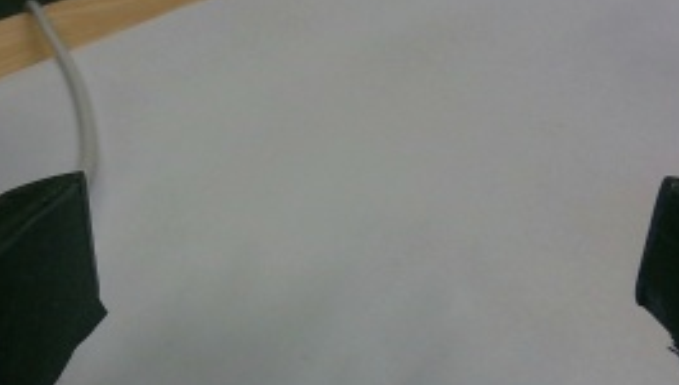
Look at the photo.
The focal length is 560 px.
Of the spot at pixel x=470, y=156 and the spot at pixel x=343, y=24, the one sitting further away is the spot at pixel x=343, y=24.
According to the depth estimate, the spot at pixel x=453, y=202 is 28 cm from the camera.
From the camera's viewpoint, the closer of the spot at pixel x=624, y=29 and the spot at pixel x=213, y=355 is the spot at pixel x=213, y=355.
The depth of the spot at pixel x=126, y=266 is 24 cm.
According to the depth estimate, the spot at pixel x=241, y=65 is 34 cm from the camera.
